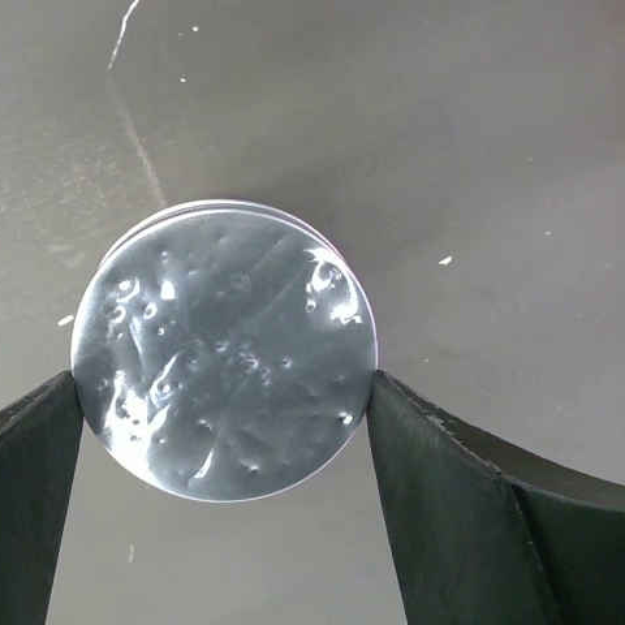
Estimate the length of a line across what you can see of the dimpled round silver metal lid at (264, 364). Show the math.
Actual size ~ 8.2 cm
Edges: (81, 303), (367, 399)
Size in pixels = sqrt((367 - 81)**2 + (399 - 303)**2) = 302 px
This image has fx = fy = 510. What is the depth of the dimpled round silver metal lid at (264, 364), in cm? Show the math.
Distance = focal length * actual size / size in pixels = 510 * 8.2 / 302 = 13.8 cm
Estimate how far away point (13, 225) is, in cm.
23.3
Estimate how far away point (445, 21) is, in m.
0.221
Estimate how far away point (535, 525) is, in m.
0.067
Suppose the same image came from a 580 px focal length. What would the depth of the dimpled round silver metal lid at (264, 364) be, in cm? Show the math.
Distance = focal length * actual size / size in pixels = 580 * 8.2 / 302 = 15.7 cm
